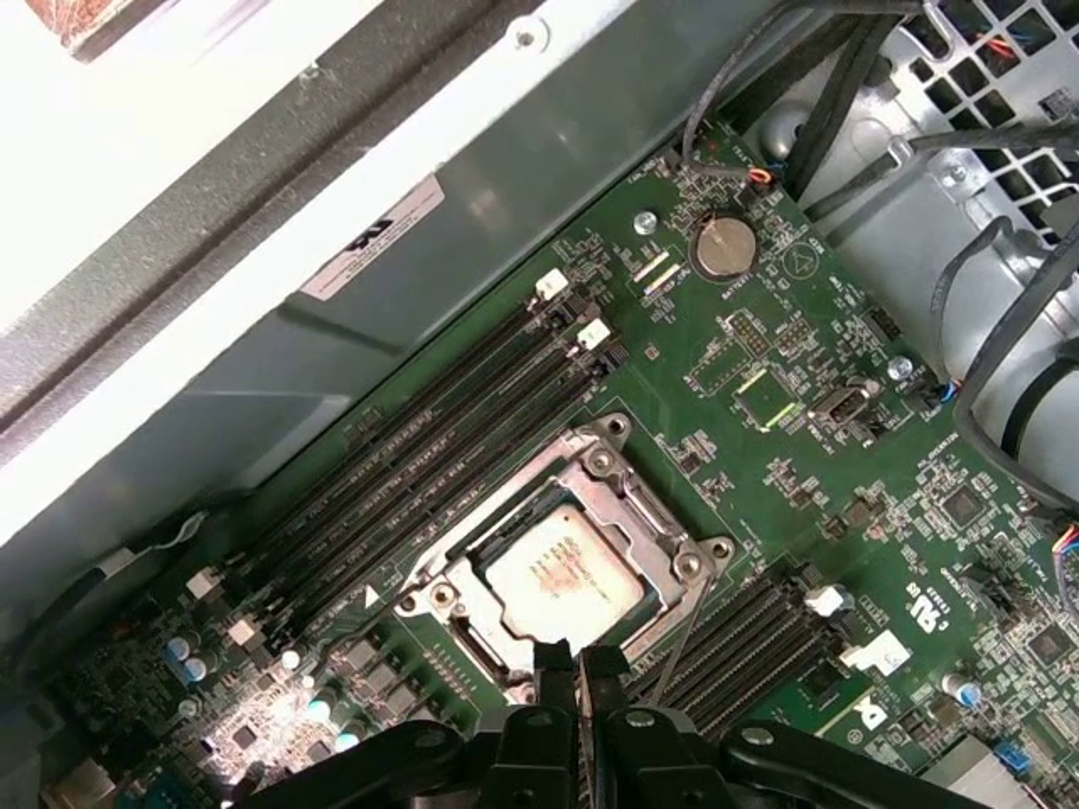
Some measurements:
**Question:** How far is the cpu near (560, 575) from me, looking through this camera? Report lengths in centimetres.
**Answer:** About 22.1 centimetres.

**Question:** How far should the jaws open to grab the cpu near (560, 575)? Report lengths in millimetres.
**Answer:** About 43 millimetres.

